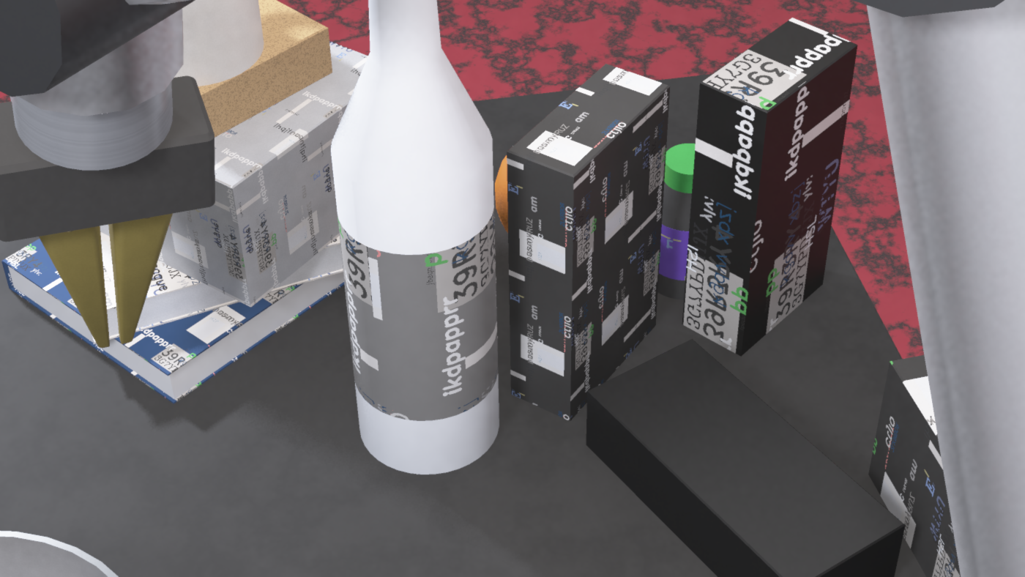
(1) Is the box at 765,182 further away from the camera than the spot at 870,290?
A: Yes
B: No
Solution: B
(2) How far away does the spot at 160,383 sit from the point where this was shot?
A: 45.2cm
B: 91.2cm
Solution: B
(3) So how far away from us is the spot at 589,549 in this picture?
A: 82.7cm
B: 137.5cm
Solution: A
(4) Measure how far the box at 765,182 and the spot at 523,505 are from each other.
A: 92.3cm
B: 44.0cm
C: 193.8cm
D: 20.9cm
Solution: D
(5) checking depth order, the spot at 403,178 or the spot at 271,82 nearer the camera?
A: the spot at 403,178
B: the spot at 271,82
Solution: A
